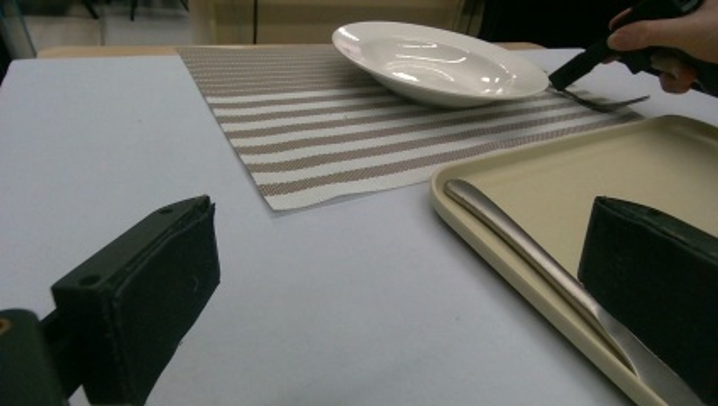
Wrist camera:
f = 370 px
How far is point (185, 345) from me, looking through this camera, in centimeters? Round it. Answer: Roughly 14cm from the viewpoint.
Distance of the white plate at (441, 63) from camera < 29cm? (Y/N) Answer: N
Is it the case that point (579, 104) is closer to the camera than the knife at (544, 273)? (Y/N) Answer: N
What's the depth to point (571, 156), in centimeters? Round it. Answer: Close to 30cm.
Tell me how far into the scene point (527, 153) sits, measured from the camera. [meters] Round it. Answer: It's roughly 0.28m from the lens.
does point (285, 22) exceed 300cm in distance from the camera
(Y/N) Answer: N
